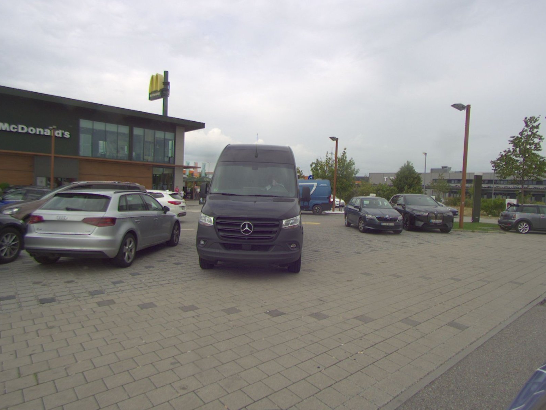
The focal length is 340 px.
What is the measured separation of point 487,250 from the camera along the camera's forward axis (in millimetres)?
10020

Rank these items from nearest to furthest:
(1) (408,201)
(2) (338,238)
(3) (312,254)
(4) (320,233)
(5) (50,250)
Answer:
(5) (50,250) < (3) (312,254) < (2) (338,238) < (4) (320,233) < (1) (408,201)

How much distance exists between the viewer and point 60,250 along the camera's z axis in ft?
19.0

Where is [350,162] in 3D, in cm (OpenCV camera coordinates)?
(651, -337, 2811)

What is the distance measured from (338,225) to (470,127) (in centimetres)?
789

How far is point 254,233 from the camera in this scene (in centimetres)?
569

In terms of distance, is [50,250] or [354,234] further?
[354,234]

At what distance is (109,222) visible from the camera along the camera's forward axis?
19.0 feet

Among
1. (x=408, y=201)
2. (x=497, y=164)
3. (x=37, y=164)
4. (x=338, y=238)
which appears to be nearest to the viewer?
(x=338, y=238)

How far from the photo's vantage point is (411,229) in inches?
599

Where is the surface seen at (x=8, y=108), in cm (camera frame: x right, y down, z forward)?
(-2405, -840, 3088)

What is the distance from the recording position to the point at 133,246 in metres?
6.73

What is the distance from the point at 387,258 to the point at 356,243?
2355mm

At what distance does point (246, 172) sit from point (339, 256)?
299cm

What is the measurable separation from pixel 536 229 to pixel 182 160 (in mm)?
35478

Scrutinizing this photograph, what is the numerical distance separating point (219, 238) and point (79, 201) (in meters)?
3.10

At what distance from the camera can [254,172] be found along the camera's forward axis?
8.09 m

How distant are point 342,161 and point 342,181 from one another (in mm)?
1743

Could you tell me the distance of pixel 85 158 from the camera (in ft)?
115

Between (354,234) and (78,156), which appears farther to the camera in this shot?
(78,156)

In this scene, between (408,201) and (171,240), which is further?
(408,201)

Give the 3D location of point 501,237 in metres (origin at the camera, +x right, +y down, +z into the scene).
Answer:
(9.14, 1.24, 13.49)

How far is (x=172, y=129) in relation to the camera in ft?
134
